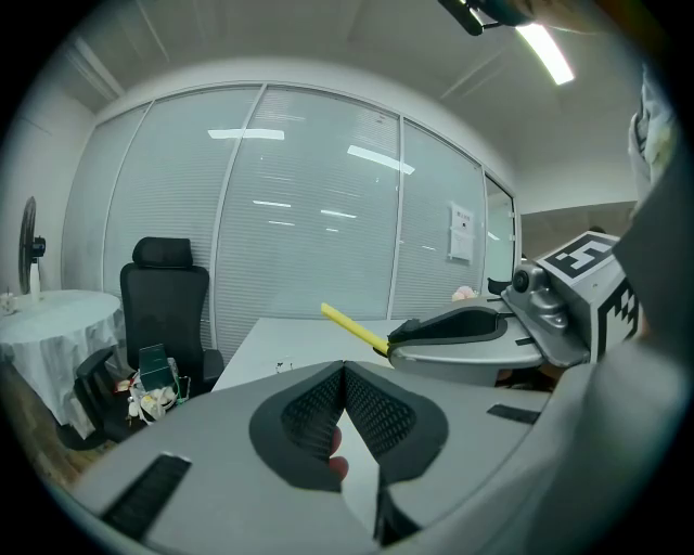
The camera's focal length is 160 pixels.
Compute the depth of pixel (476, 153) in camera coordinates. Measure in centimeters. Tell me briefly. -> Seen from the camera, pixel (476, 153) lies at a depth of 129.9 centimetres.
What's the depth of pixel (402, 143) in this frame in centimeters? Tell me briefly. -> The distance from the camera to pixel (402, 143) is 101.1 centimetres.
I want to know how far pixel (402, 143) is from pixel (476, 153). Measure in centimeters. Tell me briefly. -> Measured in 3D, the distance from pixel (402, 143) to pixel (476, 153) is 114.6 centimetres.
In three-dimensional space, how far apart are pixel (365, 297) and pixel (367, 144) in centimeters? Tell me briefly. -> As the crow flies, pixel (365, 297) to pixel (367, 144) is 105.0 centimetres.
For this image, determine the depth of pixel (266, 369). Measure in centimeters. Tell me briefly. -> Pixel (266, 369) lies at roughly 42.2 centimetres from the camera.
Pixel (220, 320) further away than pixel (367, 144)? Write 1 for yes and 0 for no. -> 0
